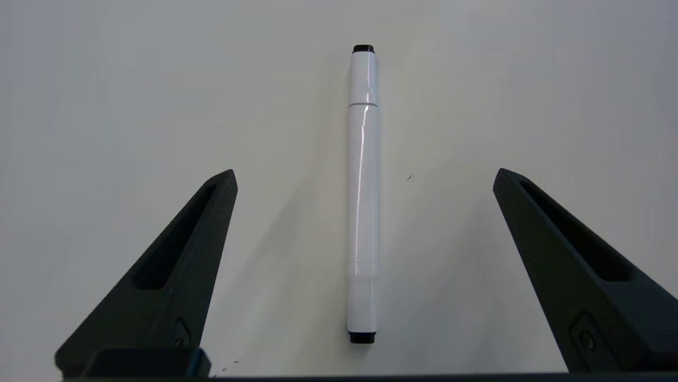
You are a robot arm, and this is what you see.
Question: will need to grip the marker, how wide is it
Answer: The marker: about 1.5 cm.

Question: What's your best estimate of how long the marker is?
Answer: 15.3 cm.

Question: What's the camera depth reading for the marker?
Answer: I'd estimate 17.9 cm.

